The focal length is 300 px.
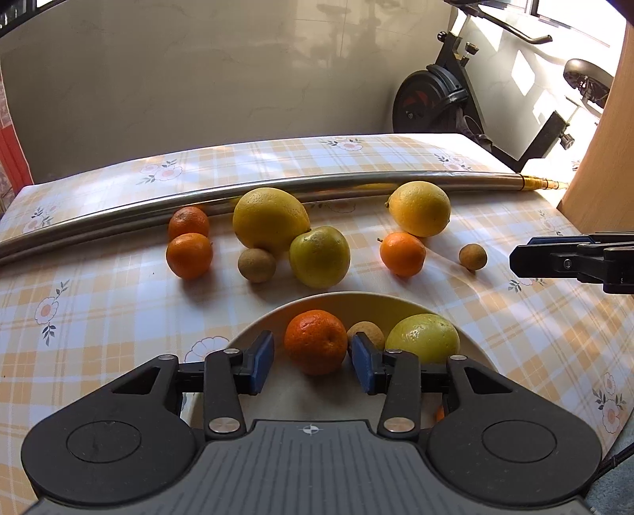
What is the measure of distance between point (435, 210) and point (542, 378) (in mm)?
185

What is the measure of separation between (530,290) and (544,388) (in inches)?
4.50

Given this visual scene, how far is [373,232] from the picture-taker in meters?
0.290

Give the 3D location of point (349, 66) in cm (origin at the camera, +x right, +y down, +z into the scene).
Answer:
(18.1, -97.8, 118.7)

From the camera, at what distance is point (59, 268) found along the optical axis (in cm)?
22.2

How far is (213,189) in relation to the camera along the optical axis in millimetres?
271

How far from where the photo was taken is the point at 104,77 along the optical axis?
2.787 feet

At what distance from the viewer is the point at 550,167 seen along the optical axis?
0.532 meters

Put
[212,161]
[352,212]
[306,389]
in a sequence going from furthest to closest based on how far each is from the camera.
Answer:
[212,161] > [352,212] > [306,389]

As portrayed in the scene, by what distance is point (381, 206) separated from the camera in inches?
12.66

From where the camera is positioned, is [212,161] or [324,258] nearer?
[324,258]

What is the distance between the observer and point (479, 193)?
0.372m

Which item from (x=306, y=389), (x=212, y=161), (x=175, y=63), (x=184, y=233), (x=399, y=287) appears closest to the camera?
(x=306, y=389)

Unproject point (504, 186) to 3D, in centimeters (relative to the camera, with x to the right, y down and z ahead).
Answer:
(29.9, -12.6, 37.6)

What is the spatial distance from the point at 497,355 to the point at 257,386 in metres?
0.201

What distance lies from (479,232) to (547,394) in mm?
200

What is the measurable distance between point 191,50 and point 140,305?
49.40 inches

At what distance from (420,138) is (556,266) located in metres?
0.462

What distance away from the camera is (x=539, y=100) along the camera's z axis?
30.72 inches

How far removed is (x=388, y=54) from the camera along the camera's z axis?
46.21 inches

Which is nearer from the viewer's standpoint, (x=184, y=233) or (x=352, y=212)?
(x=184, y=233)

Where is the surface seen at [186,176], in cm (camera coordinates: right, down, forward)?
(-16.1, -11.7, 34.1)

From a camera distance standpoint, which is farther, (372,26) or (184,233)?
(372,26)
